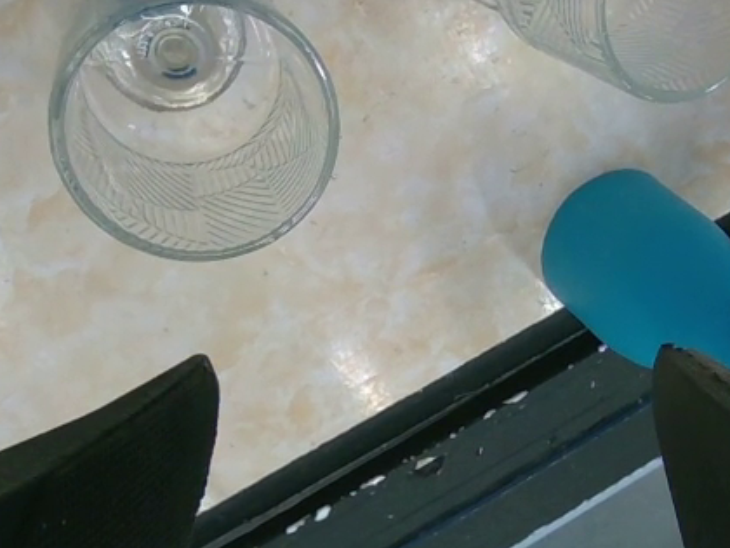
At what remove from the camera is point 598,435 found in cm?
45.5

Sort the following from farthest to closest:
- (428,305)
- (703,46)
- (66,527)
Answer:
1. (428,305)
2. (703,46)
3. (66,527)

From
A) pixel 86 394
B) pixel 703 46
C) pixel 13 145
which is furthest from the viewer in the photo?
pixel 86 394

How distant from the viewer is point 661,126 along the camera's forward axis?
1.192 ft

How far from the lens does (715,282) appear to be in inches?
11.99

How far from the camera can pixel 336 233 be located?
0.34 meters

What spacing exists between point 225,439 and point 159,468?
0.27 m

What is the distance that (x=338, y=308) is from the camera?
360 mm

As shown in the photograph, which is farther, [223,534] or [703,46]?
[223,534]

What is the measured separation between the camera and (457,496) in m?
0.45

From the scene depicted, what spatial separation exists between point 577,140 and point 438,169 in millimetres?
72

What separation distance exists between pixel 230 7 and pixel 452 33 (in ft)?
0.51

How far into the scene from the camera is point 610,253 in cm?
33.7

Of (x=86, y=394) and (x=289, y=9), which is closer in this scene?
(x=289, y=9)

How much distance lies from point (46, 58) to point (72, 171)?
0.369 feet

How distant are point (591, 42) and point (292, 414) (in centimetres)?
24.4

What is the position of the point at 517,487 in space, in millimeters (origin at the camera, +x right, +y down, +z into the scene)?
(94, 131, 455)

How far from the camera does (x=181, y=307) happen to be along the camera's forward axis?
0.34m

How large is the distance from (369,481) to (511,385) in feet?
0.32

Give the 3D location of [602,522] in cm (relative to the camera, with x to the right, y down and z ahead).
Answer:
(16.5, 17.2, 50.5)

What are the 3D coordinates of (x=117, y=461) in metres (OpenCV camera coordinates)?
(-0.033, 0.025, 0.105)

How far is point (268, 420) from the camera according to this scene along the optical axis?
380 millimetres

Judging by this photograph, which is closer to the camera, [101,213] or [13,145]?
[101,213]
